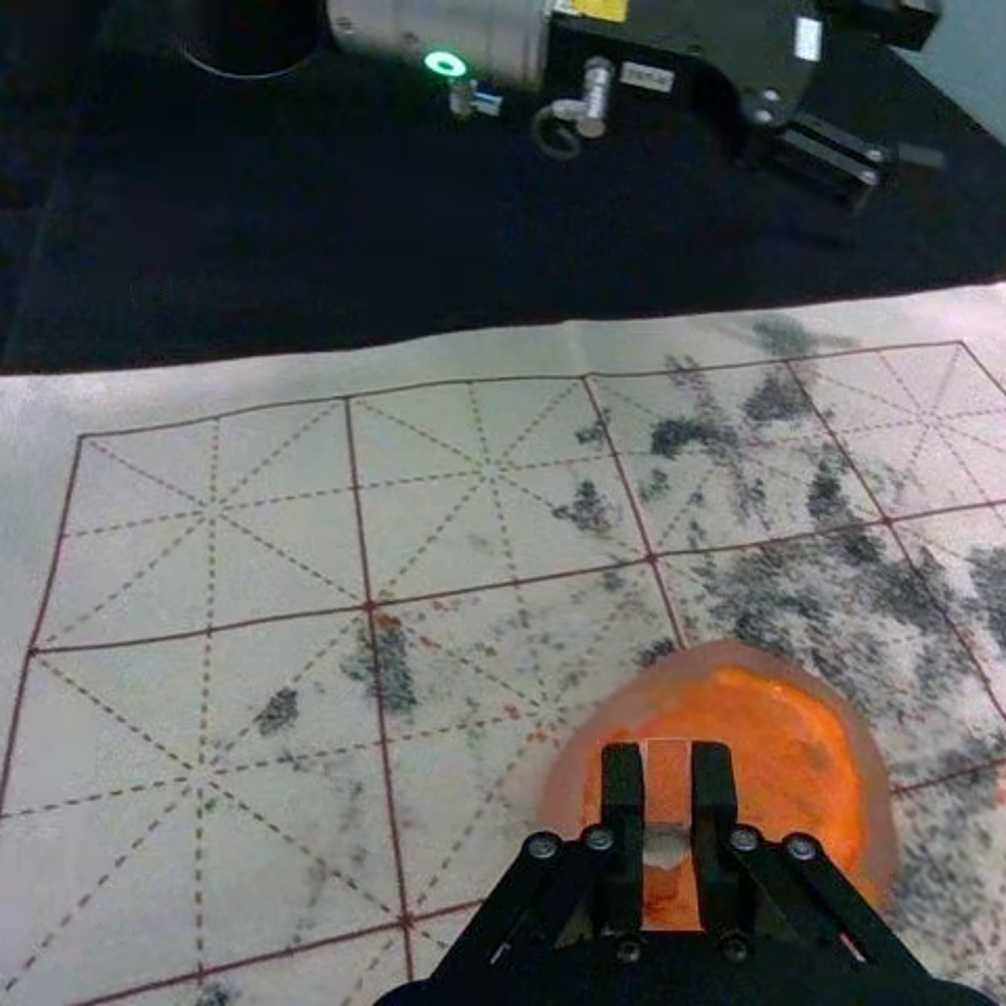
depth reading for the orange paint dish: 24.0cm
